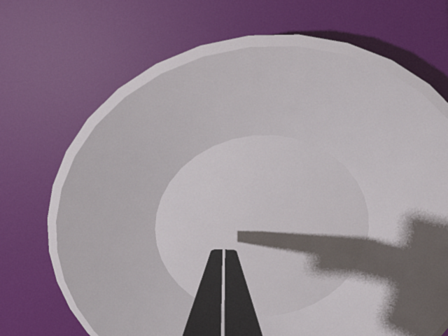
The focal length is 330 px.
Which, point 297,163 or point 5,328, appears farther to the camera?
point 5,328

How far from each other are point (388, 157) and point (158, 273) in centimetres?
10.5

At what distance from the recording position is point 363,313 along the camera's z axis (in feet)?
0.480

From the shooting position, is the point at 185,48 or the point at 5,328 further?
the point at 5,328

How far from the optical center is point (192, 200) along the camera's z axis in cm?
13.4

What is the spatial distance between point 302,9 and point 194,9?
3.6 cm

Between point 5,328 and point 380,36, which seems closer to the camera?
point 380,36

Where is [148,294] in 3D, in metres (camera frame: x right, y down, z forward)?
(-0.033, 0.056, 0.146)

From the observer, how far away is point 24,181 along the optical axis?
0.137 m

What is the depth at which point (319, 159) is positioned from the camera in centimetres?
12.6

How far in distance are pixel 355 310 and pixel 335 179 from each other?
0.063 meters

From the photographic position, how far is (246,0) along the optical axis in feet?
0.360

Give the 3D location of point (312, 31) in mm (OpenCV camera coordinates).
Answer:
(30, -47, 113)

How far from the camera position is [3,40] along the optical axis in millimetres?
116

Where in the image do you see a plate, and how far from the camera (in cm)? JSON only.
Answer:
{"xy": [262, 186], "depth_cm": 13.1}

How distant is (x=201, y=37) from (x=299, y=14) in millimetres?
34

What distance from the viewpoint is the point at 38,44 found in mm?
116

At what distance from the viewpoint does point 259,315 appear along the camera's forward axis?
15.7 centimetres
